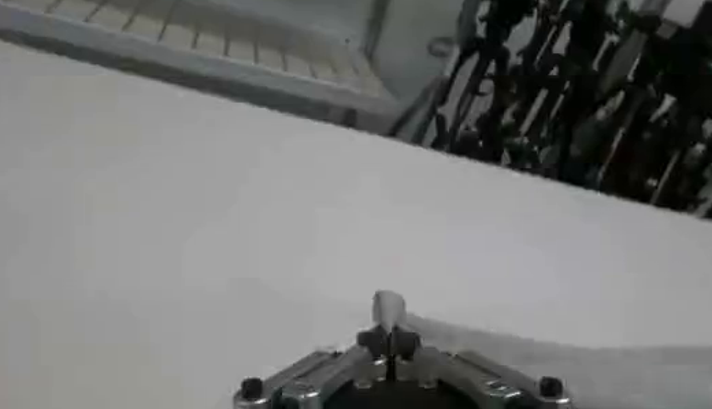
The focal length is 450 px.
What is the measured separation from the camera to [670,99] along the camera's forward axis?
1393mm

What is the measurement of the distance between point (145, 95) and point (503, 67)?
855 millimetres

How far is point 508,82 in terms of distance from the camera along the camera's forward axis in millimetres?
1020

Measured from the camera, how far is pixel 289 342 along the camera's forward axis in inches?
10.80

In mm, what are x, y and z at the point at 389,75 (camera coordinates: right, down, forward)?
(88, -333, 1193)

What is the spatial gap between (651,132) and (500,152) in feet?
1.735

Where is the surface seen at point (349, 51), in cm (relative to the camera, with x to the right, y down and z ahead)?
(-1.5, -39.4, 118.7)

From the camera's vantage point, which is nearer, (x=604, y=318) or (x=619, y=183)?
(x=604, y=318)

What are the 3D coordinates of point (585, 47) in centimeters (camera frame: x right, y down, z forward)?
(59.9, -41.0, 118.9)

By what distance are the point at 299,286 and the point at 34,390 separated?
0.526 feet

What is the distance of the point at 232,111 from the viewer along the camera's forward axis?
0.518 meters

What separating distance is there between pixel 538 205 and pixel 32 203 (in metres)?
0.534

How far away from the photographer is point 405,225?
437mm

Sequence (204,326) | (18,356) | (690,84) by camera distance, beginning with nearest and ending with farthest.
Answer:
(18,356) → (204,326) → (690,84)

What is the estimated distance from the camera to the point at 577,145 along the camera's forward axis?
1485 millimetres

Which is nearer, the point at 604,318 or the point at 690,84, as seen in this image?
the point at 604,318

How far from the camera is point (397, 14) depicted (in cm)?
115.0

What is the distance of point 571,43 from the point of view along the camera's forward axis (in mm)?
1213

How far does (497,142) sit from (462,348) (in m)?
1.006

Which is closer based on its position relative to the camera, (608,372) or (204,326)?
(204,326)

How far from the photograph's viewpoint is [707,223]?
0.767m

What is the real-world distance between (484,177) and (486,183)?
1.7cm

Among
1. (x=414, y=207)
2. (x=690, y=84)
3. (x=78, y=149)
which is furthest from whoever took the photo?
(x=690, y=84)
